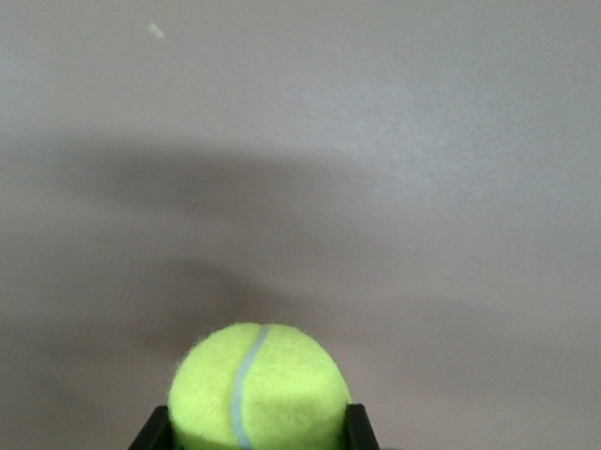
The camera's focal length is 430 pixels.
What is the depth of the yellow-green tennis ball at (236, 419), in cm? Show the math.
Actual span ≈ 5.7 cm
Endpoints: (170, 412), (344, 431)
Span in the image = √((344 − 170)² + (431 − 412)²) = 175 px
Depth = focal length × actual span ÷ span in the image = 430 × 5.7 ÷ 175 = 14.0 cm
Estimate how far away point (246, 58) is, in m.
0.24
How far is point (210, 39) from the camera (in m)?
0.24
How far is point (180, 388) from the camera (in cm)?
13.9
